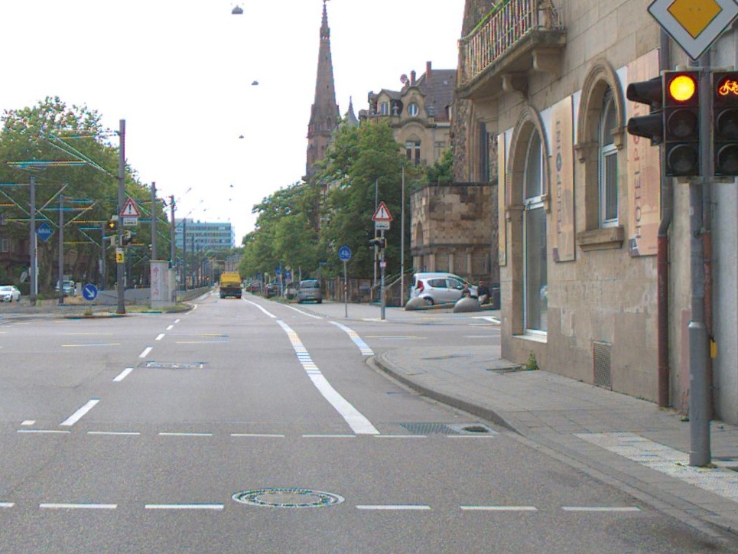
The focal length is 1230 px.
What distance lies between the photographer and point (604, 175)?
56.1 feet

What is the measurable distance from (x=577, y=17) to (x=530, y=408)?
602 cm

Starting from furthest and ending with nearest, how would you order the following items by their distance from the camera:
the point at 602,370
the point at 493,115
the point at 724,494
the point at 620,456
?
the point at 493,115 → the point at 602,370 → the point at 620,456 → the point at 724,494

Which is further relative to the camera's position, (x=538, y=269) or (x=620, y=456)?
(x=538, y=269)

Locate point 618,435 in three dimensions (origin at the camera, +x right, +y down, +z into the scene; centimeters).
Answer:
(239, 145, 1218)

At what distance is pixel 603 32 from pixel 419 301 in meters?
46.8

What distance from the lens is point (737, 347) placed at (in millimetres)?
12795

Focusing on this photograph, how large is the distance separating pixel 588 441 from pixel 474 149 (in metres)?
68.6

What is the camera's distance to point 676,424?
42.6ft

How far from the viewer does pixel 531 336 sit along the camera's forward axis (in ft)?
68.6

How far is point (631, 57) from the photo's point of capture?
50.0ft

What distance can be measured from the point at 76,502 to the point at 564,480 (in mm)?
3657

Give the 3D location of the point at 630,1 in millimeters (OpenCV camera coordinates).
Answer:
(3125, -3154, 15184)

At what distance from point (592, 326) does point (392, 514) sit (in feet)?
31.1

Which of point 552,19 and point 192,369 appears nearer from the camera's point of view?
point 552,19

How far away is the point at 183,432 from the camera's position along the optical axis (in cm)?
1213

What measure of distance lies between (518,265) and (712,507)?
13.0m

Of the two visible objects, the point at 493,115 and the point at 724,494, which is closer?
the point at 724,494

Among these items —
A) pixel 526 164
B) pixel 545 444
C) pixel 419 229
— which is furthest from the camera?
pixel 419 229

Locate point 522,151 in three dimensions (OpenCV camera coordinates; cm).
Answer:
(257, -202, 2117)

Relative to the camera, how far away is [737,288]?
1280 cm

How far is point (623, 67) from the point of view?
15.5 metres

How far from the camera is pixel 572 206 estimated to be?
58.3 feet
